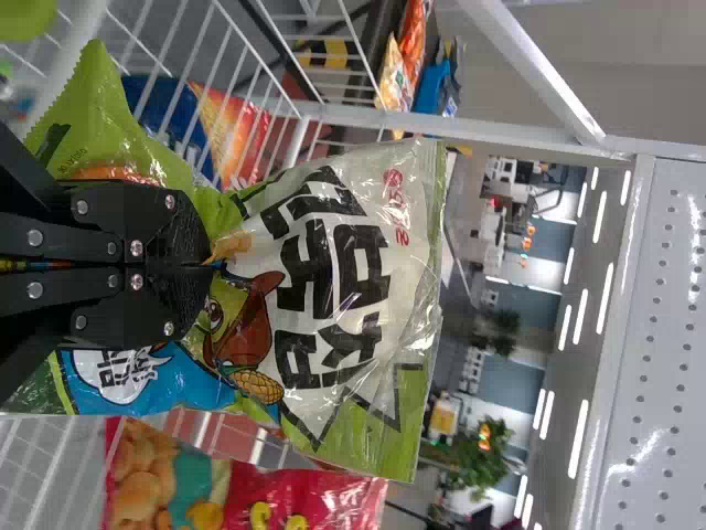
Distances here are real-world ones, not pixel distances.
distance from the point at (8,187) to the point at (641,387) is roughly 397 mm
The real-world distance between the point at (673,454) and the point at (646,189) is approximately 211 mm.
The depth of the point at (641,387) is 333 mm.
Between the point at (181,466) and the point at (85,341), the lens is nearest to the point at (85,341).
Looking through the camera, the point at (203,92) is about 397 mm away.
